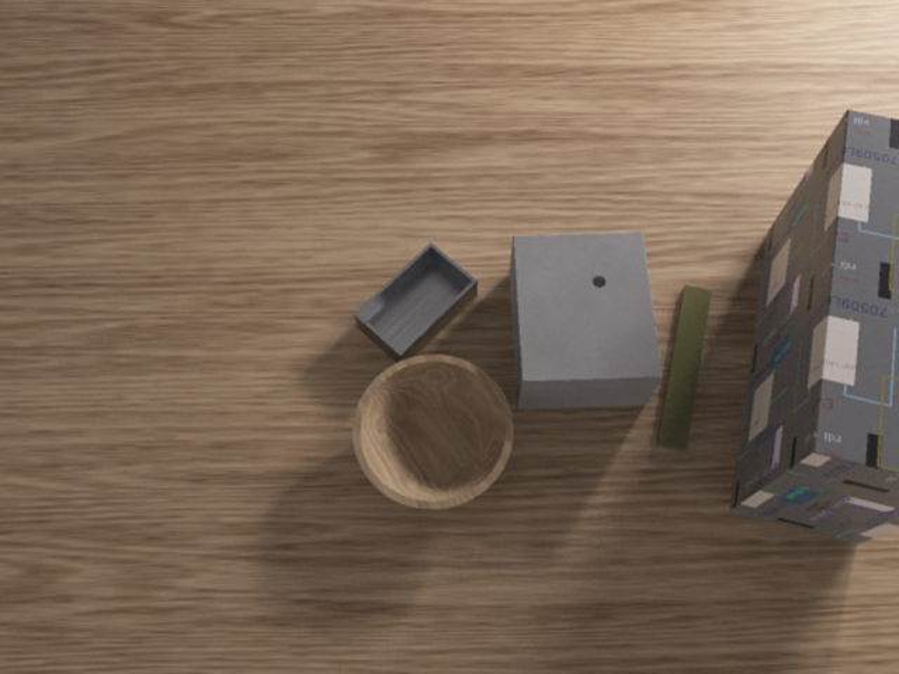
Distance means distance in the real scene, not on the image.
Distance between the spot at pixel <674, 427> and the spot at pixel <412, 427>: 0.17 metres
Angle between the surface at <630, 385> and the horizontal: 89°
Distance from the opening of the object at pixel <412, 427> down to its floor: 0.03 metres
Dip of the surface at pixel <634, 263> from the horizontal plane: 0°
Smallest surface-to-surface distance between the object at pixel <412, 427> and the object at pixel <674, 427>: 0.10 metres
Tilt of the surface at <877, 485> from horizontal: 90°
